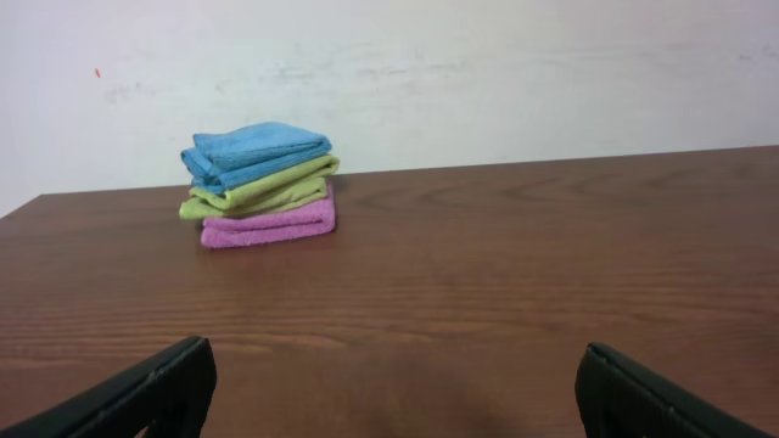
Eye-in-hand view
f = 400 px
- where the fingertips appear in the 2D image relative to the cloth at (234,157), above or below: Below
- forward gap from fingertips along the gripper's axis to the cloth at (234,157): 344 millimeters
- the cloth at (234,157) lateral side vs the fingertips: Left
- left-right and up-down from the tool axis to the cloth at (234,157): Left 173 millimeters / down 56 millimeters
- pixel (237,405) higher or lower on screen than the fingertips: Lower
